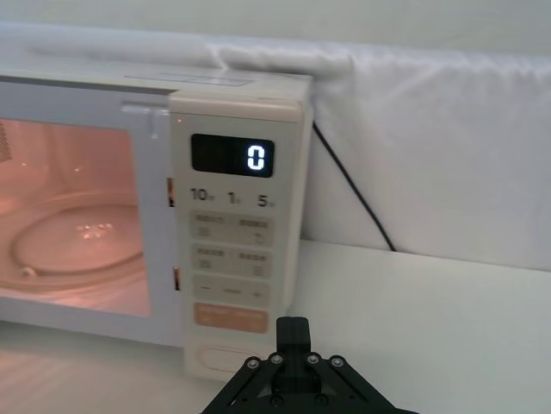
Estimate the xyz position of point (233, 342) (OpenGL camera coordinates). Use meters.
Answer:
(-0.034, -0.110, -0.280)

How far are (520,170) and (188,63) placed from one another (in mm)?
482

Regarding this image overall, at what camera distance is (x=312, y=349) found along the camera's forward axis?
0.363 metres

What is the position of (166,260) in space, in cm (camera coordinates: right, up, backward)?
(-8.1, -3.9, -25.5)

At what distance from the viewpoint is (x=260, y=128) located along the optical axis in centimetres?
20.4

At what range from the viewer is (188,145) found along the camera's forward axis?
21.4cm

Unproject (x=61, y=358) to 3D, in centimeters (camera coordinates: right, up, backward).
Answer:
(-20.8, -14.5, -32.8)

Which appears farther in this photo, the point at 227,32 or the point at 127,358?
the point at 227,32

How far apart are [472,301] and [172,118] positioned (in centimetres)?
45.1

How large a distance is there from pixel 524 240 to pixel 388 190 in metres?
0.221

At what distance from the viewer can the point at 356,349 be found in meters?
0.368

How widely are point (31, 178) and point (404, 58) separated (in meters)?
0.558

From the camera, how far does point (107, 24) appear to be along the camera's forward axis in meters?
0.573

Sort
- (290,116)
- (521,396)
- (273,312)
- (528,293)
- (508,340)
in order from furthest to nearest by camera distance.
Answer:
(528,293), (508,340), (521,396), (273,312), (290,116)

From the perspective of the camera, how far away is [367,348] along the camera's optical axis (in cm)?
37.1

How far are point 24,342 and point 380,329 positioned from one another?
1.252 feet

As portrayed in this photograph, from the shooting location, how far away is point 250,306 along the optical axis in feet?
0.860

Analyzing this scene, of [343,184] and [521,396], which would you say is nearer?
[521,396]

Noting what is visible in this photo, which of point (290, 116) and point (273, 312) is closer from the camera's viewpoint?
point (290, 116)

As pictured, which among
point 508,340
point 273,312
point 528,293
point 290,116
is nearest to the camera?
point 290,116

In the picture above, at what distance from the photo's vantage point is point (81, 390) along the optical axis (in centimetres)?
30.1

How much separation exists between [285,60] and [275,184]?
29.3 centimetres

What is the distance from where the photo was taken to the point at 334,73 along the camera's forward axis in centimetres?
45.3
